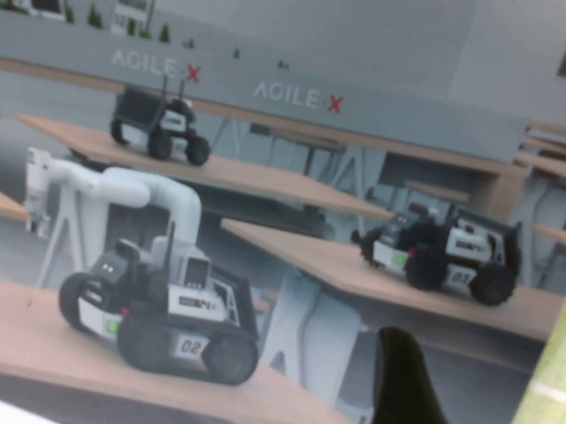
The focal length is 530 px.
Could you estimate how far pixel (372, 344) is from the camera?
151 millimetres
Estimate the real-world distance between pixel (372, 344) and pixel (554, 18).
93 millimetres
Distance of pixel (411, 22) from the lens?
130 millimetres
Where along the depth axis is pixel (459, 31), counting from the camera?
128 millimetres
